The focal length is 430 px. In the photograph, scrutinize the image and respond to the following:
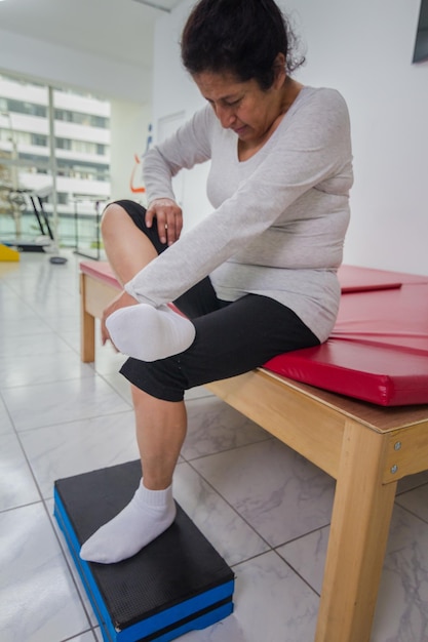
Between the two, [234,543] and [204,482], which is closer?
[234,543]

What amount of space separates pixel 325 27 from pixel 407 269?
1730 millimetres

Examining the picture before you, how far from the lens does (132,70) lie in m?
6.30

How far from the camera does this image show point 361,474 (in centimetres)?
61

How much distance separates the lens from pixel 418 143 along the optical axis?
2.33 meters

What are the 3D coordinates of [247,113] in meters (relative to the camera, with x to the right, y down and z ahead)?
(0.07, -0.41, 0.85)

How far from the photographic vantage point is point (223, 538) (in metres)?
1.00

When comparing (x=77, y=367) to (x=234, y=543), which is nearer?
(x=234, y=543)

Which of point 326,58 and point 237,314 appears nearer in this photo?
point 237,314

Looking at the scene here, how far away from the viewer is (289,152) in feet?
2.44

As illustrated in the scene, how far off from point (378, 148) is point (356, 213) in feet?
1.28

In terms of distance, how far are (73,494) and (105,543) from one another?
219mm

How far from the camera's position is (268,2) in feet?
2.53

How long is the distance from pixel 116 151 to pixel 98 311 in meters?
6.39

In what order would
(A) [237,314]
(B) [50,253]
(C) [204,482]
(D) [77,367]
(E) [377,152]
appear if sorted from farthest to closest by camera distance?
(B) [50,253] > (E) [377,152] > (D) [77,367] > (C) [204,482] > (A) [237,314]

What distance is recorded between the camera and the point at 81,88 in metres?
6.05

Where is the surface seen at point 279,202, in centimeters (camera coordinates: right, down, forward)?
(11, -20, 74)

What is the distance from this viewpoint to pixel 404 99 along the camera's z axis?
2398 mm

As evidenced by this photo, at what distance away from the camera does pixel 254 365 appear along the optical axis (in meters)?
0.82

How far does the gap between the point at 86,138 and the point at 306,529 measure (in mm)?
7454

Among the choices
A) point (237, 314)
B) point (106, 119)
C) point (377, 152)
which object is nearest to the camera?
point (237, 314)

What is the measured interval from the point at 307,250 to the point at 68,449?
96cm

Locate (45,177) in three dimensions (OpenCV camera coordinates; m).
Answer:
(-2.62, -2.23, 6.70)
